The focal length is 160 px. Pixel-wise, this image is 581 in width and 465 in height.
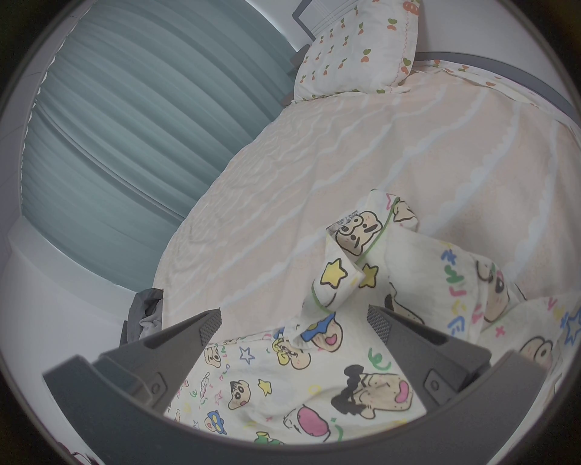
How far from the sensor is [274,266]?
21.3 cm

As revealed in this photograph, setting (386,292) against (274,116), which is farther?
(274,116)

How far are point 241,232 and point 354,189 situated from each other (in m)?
0.239

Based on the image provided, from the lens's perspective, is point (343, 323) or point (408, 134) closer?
point (343, 323)

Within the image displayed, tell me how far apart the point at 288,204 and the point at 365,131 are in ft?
0.604

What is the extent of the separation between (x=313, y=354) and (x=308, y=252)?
104mm

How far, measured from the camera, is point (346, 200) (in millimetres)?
181

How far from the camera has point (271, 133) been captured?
0.648m

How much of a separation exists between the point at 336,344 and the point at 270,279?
0.392ft

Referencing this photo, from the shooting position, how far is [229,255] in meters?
0.312

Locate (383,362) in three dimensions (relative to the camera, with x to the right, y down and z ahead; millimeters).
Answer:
(65, 90, 80)

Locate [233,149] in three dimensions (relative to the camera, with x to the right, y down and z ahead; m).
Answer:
(-0.460, -0.667, 1.125)

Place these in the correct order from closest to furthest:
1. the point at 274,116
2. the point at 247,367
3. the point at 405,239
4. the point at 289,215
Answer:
1. the point at 405,239
2. the point at 247,367
3. the point at 289,215
4. the point at 274,116

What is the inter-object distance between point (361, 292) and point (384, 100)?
1.207ft

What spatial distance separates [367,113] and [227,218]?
42.8 cm

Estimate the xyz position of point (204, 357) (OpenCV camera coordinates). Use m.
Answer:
(-0.142, 0.205, 0.197)

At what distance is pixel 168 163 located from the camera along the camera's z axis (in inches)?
39.26

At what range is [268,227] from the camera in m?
0.269

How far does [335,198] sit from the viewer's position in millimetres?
195

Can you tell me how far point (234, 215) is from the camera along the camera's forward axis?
1.305 feet

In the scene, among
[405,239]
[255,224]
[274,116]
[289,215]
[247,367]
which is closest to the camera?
[405,239]

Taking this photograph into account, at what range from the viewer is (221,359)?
0.579 ft

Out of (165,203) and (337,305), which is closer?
(337,305)
